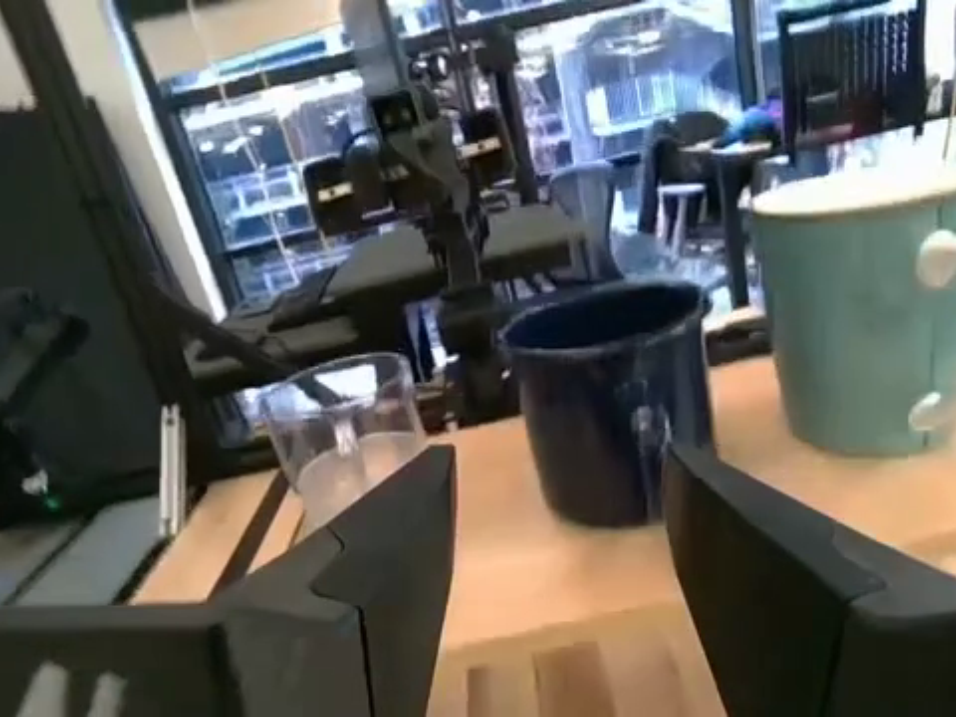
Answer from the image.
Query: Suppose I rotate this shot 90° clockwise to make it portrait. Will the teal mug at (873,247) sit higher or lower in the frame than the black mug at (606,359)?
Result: lower
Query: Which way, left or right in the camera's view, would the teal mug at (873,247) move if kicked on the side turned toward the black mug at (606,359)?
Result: right
